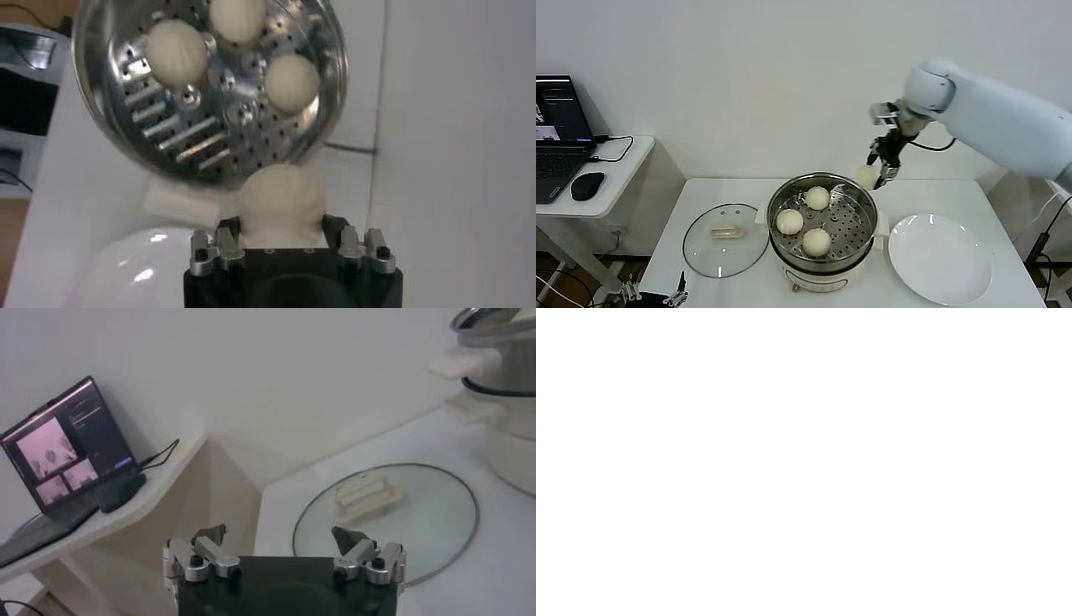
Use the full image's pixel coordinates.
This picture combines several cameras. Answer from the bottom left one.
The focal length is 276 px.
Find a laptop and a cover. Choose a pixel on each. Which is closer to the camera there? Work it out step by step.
Laptop: at (67, 446), depth ≈ 71.1 cm
Cover: at (388, 514), depth ≈ 42.9 cm
Compare the depths: 42.9 < 71.1
Answer: cover
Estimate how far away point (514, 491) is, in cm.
35.7
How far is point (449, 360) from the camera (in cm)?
32.0
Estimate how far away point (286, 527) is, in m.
0.53
